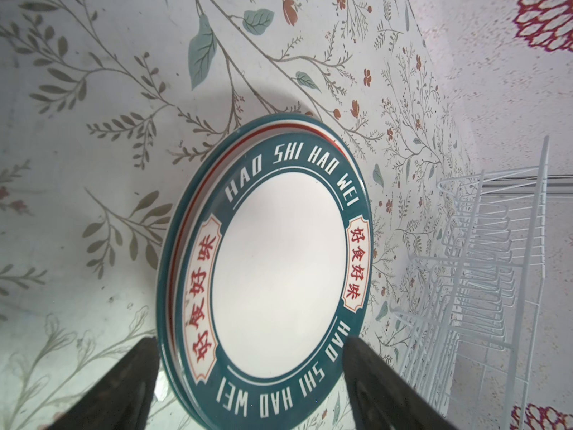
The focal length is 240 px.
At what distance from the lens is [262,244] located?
0.564 feet

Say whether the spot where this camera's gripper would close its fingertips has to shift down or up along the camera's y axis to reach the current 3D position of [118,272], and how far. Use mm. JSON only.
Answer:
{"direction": "up", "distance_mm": 23}

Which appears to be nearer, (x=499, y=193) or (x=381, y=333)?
(x=381, y=333)

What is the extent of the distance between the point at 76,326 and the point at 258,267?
10.7 centimetres

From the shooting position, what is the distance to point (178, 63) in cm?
12.3

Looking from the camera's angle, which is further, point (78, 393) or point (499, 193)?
point (499, 193)

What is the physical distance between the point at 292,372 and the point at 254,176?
5.41 inches

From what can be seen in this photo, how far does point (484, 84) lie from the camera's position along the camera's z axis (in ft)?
1.590

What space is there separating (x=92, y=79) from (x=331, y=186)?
165mm

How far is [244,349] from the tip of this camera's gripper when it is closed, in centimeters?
7.2

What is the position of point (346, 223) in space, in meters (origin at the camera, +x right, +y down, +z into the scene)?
(0.051, 0.007, 0.223)

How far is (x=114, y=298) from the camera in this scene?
107 mm

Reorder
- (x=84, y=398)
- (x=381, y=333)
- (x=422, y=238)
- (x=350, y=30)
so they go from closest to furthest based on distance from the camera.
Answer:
1. (x=84, y=398)
2. (x=350, y=30)
3. (x=381, y=333)
4. (x=422, y=238)

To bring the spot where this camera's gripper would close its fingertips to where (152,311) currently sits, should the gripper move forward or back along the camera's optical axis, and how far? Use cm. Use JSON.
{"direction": "forward", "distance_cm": 2.8}

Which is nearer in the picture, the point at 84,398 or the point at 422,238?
the point at 84,398

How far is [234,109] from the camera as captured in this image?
0.495ft

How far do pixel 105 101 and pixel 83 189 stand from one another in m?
0.039

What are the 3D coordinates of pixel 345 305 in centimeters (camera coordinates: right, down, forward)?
(5.1, 7.6, 22.7)

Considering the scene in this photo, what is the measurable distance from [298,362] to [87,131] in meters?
0.194

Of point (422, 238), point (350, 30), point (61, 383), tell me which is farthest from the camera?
point (422, 238)

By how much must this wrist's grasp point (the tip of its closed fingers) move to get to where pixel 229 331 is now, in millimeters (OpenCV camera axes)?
(-22, 18, 55)

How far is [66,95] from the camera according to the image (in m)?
0.090

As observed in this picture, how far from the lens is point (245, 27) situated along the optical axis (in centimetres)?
15.4

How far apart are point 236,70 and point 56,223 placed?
0.416 feet

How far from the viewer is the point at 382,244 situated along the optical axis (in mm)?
316

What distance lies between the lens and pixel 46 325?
0.293 feet

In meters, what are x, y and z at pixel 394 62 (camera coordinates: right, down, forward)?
(0.126, -0.171, 0.309)
